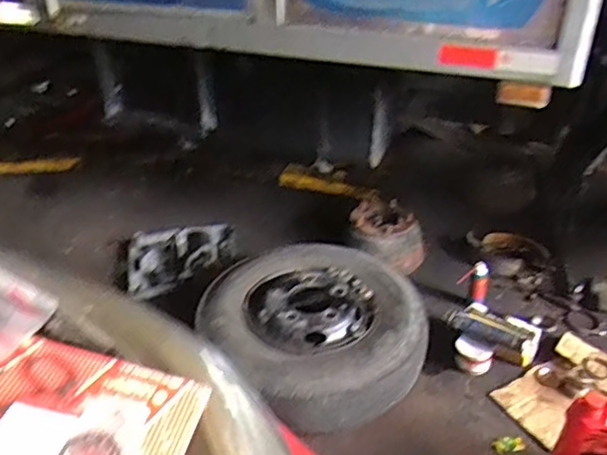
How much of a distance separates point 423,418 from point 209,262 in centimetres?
113.7

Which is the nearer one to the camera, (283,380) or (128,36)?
(283,380)

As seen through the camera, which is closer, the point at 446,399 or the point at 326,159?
the point at 446,399

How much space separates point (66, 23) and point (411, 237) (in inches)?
63.82

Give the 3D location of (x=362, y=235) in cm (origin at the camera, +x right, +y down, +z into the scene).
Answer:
(26.0, 3.5, 265.5)

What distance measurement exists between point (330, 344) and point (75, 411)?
1.295 m

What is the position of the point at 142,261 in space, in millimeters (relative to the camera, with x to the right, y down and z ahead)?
(-676, 145, 2527)

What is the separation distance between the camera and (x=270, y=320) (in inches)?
72.84

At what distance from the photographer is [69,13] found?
2.136 metres

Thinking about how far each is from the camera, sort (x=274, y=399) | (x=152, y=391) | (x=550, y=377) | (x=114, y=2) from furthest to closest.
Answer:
(x=114, y=2), (x=550, y=377), (x=274, y=399), (x=152, y=391)

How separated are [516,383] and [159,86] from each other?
1.667 metres

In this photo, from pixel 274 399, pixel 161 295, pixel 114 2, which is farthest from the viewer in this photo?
pixel 161 295

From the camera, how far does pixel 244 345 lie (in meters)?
1.817

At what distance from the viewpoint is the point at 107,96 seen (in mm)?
2414

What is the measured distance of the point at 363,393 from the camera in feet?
5.704

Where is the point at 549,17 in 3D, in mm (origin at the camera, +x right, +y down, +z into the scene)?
(639, -545, 1566)

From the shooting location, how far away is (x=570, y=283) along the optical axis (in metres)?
2.290

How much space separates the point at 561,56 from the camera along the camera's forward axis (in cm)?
161.4

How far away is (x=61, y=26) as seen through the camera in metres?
2.172

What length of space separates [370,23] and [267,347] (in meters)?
1.014

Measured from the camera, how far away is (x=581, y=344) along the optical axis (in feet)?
6.403

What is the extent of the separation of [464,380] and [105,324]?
1.464m

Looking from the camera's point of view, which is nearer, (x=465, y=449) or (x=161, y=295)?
(x=465, y=449)
